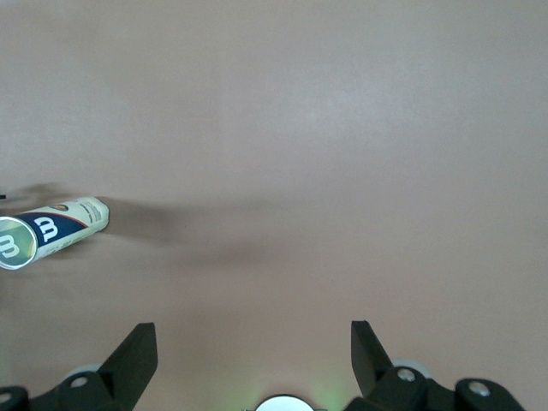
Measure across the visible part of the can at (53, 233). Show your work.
Physical size ≈ 7.2 cm
Opposite edges: (47, 206), (57, 250)
Size in pixels = √((57 − 47)² + (250 − 206)²) = 45 px
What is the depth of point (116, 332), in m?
0.711
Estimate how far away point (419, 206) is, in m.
0.634
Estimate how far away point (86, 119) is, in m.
0.632
